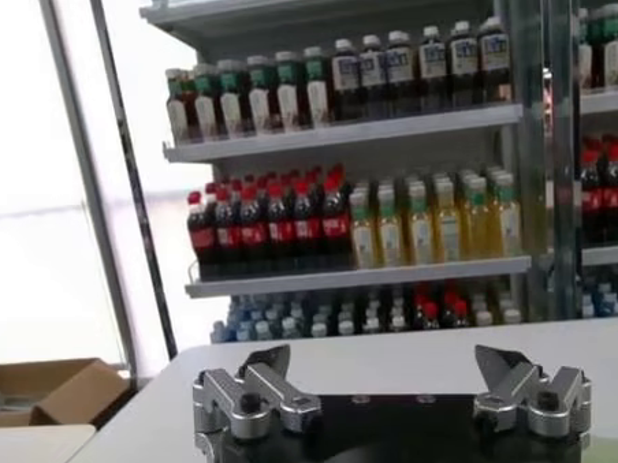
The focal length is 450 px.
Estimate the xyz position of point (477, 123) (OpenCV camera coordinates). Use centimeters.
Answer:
(39.1, -24.9, 100.2)

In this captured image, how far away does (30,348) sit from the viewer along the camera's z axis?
2213 millimetres

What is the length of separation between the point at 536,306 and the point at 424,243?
0.310 m

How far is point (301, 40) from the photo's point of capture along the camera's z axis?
1388mm

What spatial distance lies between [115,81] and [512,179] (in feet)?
3.101

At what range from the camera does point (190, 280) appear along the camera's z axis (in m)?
1.249

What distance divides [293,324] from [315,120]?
0.533 meters

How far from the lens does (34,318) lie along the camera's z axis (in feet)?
7.114

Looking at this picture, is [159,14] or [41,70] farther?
[41,70]

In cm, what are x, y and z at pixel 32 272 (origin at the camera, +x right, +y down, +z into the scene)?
(-121.3, 18.2, 210.9)

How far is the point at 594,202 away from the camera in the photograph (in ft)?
3.260

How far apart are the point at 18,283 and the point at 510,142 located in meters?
2.128

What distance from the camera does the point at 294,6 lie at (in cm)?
116.7

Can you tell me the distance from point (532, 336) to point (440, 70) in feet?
2.382

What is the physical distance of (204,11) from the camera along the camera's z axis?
1.159 m

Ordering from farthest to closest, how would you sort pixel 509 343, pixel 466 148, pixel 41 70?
pixel 41 70 > pixel 466 148 > pixel 509 343

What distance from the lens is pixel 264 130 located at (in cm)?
114.7

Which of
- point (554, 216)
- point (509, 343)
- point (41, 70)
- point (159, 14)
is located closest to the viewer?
point (509, 343)

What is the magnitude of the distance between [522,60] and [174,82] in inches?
33.17

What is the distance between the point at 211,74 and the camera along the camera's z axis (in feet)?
3.810

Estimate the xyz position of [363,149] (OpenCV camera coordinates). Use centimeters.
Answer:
(17.1, -25.5, 139.3)

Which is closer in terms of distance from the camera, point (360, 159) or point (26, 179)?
point (360, 159)
